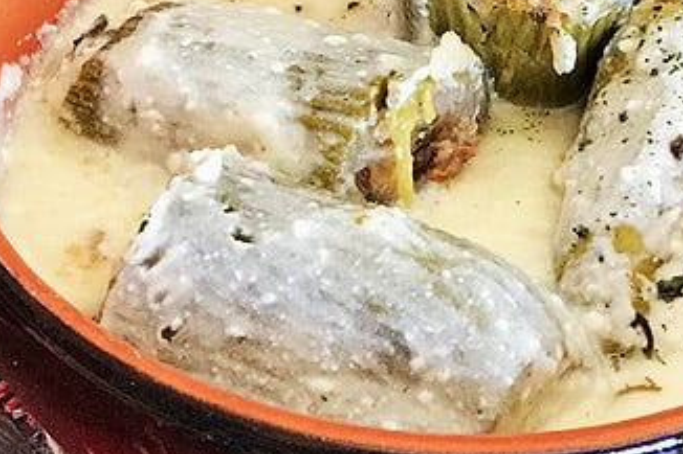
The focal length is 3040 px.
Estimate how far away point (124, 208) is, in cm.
48.9
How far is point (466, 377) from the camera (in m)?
0.45
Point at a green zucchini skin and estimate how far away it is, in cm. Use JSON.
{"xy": [336, 308], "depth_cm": 45.9}
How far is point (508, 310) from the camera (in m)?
0.46
